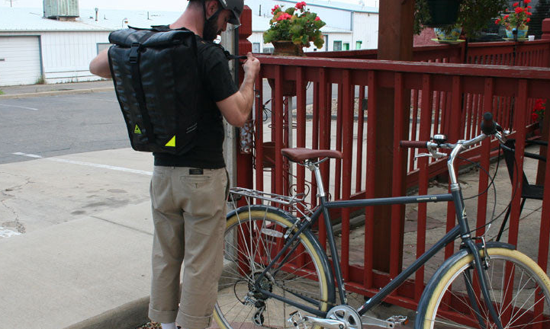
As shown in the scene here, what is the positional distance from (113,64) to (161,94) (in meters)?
0.30

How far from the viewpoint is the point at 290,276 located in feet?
11.6

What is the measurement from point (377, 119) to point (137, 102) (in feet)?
4.96

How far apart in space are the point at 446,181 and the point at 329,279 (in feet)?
12.9

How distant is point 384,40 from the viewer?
3478 millimetres

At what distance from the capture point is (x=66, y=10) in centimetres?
3341

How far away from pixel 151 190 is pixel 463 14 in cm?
430

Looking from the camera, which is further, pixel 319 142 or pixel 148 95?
pixel 319 142

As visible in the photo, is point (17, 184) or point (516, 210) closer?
point (516, 210)

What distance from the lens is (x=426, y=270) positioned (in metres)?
4.10

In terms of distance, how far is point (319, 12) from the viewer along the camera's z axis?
48119mm

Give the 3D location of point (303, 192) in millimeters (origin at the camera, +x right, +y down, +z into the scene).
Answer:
(170, 167, 3577)

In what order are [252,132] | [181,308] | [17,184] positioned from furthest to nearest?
[17,184], [252,132], [181,308]

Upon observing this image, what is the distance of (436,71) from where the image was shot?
2.93 meters

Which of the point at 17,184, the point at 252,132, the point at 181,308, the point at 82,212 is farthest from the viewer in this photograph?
the point at 17,184

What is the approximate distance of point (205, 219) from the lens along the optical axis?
9.14 feet

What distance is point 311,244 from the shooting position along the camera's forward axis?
2923 mm

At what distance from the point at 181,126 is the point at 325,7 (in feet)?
150

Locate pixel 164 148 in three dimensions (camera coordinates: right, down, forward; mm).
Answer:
(-482, -68, 2596)

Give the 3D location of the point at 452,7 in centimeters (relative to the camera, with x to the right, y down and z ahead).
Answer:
(171, -151, 573)

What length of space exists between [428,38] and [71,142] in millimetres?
7228

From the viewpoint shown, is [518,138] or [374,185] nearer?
[518,138]

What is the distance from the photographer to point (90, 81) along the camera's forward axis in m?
30.8
